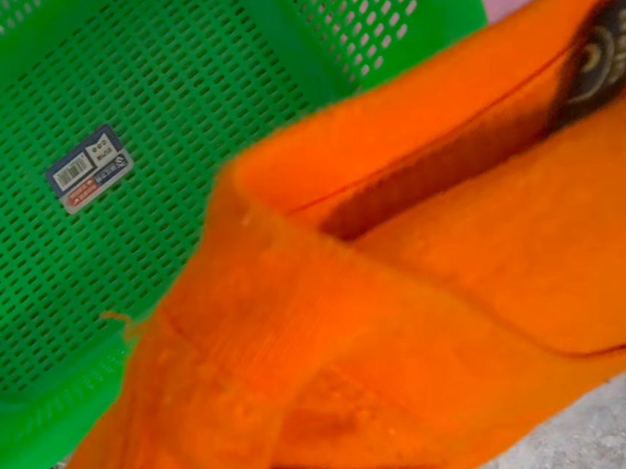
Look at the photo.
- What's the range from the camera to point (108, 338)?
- 30.2 centimeters
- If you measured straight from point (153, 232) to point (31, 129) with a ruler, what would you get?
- 11.1 centimeters
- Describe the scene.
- A bright orange piece of fabric, apparently a garment with a dark label inside its opening, fills much of the view. Behind it is a green plastic basket with a perforated base and a barcode label. A patch of rough grey surface shows at the lower right.
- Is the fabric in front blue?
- No, it's orange.
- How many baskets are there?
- There is one basket in view.
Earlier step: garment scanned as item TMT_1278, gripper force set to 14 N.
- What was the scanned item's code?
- The scanned item's code was TMT_1278.
